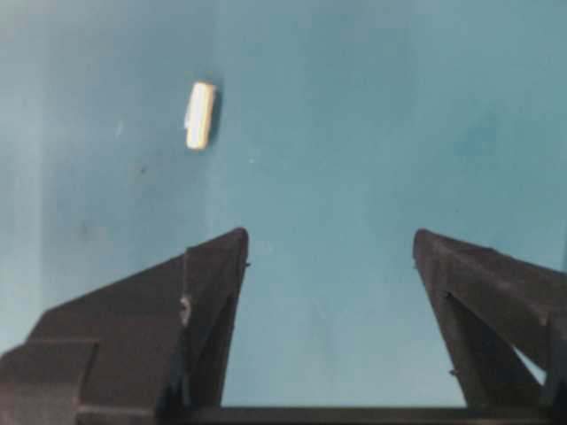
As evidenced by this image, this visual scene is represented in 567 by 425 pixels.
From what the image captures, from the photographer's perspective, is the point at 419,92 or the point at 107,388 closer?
the point at 107,388

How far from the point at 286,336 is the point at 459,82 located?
0.121 metres

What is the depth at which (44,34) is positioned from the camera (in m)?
0.227

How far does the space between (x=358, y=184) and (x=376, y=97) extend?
0.034m

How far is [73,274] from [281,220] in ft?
0.288

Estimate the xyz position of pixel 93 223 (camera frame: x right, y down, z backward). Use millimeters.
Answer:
(-75, 1, -233)

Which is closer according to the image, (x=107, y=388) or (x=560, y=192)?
(x=107, y=388)

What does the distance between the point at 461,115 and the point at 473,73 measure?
16 millimetres

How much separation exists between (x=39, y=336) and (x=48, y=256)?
0.548 ft

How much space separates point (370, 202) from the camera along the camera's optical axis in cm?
22.8

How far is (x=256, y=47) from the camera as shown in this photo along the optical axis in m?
0.224

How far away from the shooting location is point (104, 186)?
231mm

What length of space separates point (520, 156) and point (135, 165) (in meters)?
0.151

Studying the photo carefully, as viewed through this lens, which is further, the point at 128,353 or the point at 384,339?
the point at 384,339

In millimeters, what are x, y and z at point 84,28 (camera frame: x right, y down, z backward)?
(-77, -75, -226)

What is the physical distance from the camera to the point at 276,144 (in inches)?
8.95

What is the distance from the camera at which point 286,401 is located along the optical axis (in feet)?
0.781

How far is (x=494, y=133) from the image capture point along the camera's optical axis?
22.4 centimetres

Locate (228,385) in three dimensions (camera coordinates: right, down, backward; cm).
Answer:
(-2.1, 6.8, -23.8)

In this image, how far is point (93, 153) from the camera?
0.755 ft

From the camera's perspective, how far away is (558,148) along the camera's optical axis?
224 millimetres
